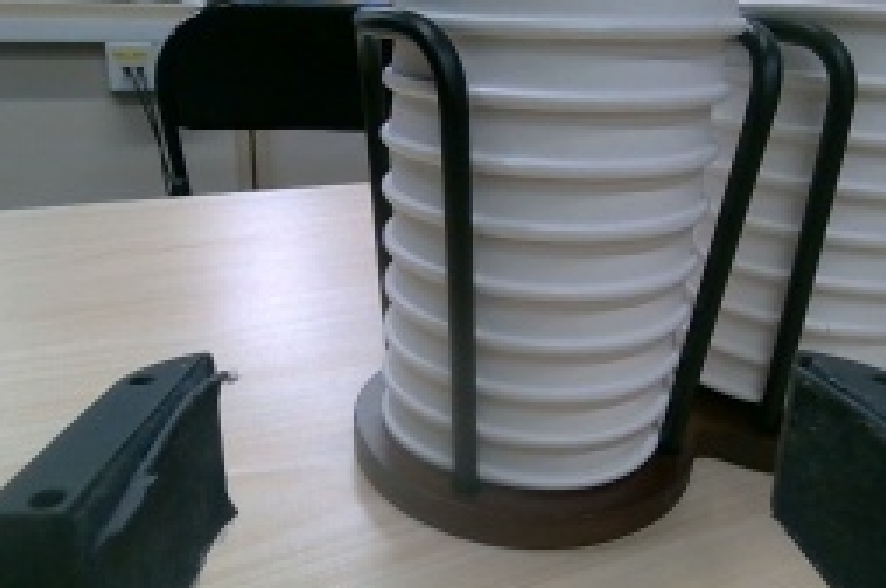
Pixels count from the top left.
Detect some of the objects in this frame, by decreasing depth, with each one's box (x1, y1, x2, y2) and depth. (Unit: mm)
white power outlet: [105, 42, 158, 91]; 1353 mm
black chair: [154, 0, 364, 196]; 982 mm
black metal cup holder: [354, 7, 854, 546]; 243 mm

